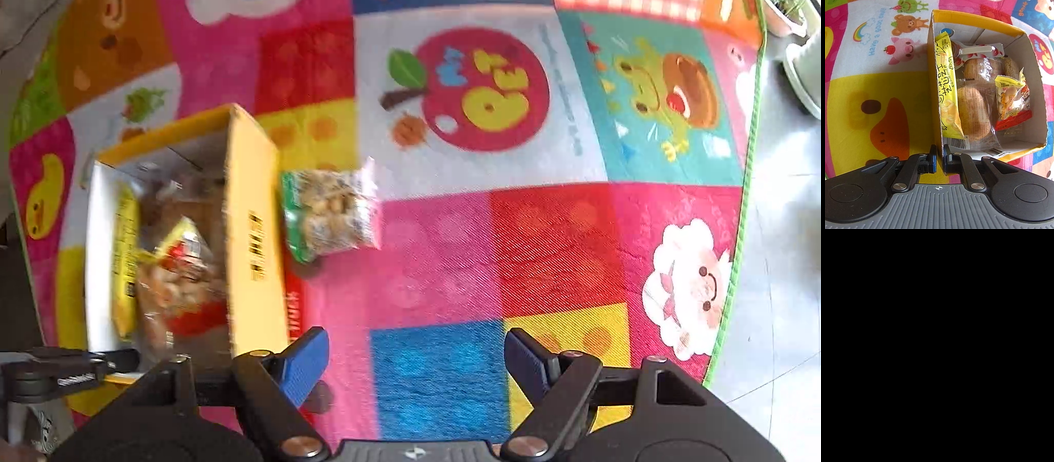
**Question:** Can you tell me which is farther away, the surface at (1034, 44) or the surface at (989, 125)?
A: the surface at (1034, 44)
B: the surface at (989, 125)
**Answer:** A: the surface at (1034, 44)

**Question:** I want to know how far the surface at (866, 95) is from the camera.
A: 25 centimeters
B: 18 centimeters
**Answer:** B: 18 centimeters

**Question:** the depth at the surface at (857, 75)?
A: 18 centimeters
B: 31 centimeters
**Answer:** A: 18 centimeters

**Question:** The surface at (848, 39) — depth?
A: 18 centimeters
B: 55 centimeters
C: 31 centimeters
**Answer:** A: 18 centimeters

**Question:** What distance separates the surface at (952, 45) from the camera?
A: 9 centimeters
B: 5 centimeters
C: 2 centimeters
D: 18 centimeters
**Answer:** D: 18 centimeters

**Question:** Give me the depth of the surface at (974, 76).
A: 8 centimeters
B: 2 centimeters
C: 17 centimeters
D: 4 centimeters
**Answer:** C: 17 centimeters

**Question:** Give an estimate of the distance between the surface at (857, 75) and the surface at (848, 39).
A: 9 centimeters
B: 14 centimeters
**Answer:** A: 9 centimeters

